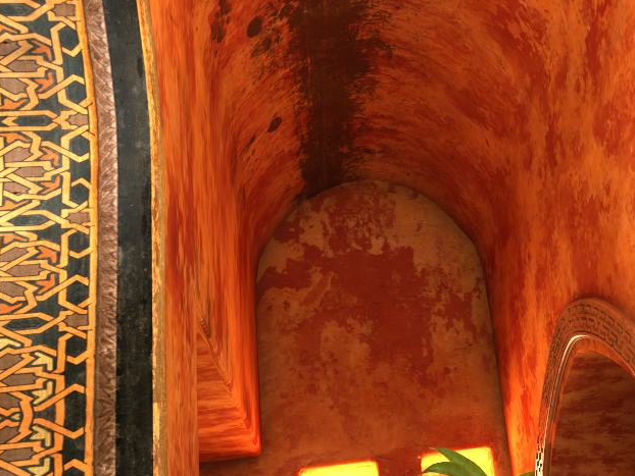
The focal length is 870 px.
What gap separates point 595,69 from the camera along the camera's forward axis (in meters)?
4.56

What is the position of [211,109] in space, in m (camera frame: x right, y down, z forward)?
(-0.58, -0.72, 5.39)

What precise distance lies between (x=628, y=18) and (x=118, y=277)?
8.32 feet

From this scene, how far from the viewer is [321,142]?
762 centimetres

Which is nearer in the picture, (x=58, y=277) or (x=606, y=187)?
(x=58, y=277)

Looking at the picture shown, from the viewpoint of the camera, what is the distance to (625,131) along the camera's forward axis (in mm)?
4141

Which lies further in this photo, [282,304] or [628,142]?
[282,304]

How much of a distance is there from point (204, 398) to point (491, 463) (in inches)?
118

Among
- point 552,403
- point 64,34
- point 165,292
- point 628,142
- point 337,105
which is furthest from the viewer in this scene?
point 337,105

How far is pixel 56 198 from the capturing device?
3.50m

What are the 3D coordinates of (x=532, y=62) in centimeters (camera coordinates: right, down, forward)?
(135, -115, 562)

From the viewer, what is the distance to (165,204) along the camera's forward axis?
138 inches

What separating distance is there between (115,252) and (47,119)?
58 cm

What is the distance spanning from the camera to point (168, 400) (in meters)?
3.21

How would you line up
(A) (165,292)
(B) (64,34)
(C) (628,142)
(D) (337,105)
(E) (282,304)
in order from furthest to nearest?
(E) (282,304), (D) (337,105), (C) (628,142), (B) (64,34), (A) (165,292)

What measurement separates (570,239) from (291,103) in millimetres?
2581

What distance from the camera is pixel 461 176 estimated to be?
754 centimetres

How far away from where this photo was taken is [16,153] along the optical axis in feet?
11.7

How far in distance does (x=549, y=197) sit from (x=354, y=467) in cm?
319

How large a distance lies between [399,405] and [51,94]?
15.5 ft

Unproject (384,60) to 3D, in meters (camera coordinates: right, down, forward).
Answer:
(0.48, -1.33, 6.78)

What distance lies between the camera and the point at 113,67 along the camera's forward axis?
359cm

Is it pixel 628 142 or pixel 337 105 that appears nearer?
pixel 628 142
